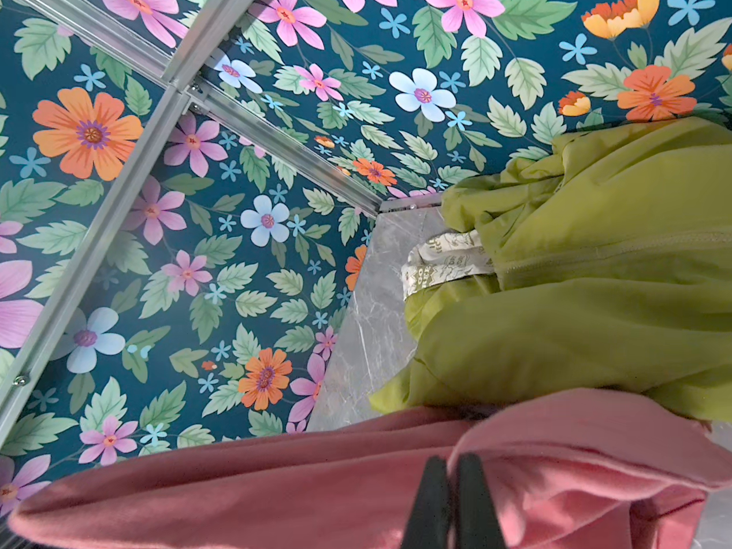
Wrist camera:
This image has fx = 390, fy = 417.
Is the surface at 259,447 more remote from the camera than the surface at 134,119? No.
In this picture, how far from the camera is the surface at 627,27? Looking through the camera, the surface at 627,27 is about 288 mm away.
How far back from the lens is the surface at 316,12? From the lens, the surface at 316,12 is about 432 mm away.
